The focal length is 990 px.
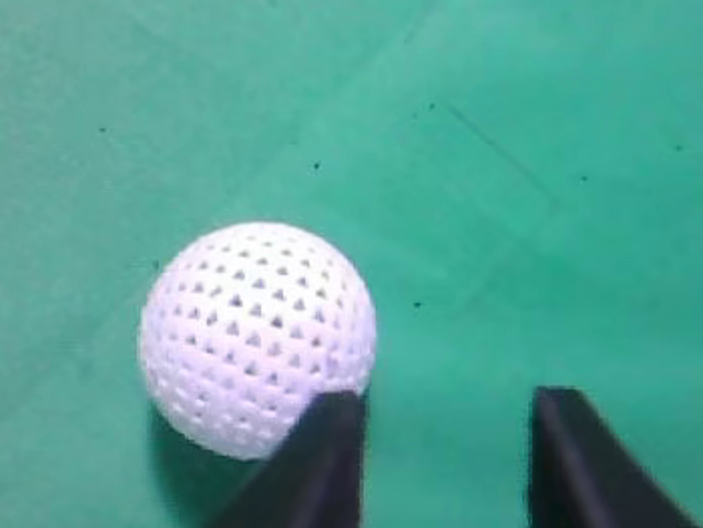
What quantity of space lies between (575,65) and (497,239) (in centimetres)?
3.9

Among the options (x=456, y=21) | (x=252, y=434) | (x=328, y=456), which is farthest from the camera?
(x=456, y=21)

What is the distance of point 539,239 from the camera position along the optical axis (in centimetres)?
19.6

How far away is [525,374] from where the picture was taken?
0.20 m

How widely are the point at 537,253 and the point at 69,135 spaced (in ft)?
0.31

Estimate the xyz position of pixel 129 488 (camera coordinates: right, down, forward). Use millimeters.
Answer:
(-42, 43, 199)

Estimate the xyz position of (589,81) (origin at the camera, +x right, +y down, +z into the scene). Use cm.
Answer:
(4.8, -3.7, 19.4)

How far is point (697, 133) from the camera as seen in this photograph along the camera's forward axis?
0.638 ft

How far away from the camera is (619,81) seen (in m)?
0.19

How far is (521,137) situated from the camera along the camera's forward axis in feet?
0.64

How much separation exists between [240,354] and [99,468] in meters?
0.06

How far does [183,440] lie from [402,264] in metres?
0.05

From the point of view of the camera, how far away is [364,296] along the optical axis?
0.17 meters

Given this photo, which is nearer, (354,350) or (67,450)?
(354,350)

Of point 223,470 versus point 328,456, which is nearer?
point 328,456

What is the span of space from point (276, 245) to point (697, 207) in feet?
0.29

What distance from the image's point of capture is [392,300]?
197 mm

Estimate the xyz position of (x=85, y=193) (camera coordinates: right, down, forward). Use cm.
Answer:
(-5.1, -1.4, 19.7)

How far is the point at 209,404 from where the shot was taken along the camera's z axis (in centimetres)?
15.8

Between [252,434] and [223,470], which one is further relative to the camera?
[223,470]

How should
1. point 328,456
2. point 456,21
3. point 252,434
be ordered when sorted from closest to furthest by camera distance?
point 328,456 < point 252,434 < point 456,21

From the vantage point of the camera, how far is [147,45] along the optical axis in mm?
196
